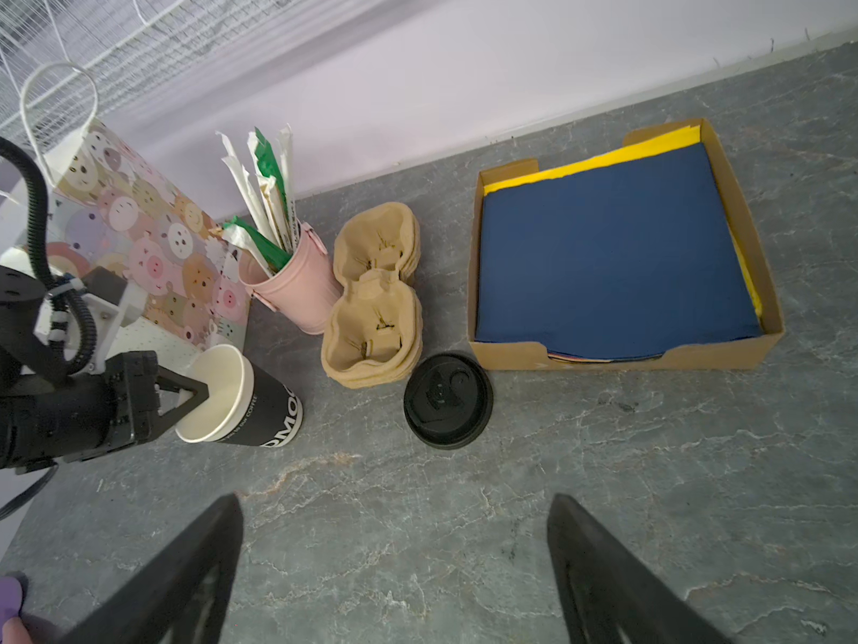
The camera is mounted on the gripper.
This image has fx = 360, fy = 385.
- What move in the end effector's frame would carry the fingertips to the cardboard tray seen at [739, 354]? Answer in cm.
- right: 24.5 cm, down: 5.3 cm, forward: 14.9 cm
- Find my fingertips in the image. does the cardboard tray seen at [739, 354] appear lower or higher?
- higher
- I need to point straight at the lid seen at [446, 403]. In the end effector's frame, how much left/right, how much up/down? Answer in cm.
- right: 5.4 cm, down: 13.9 cm
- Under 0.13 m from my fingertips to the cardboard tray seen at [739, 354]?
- no
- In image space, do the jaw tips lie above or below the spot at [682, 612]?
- above
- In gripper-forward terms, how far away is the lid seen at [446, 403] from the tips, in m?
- approx. 0.204 m
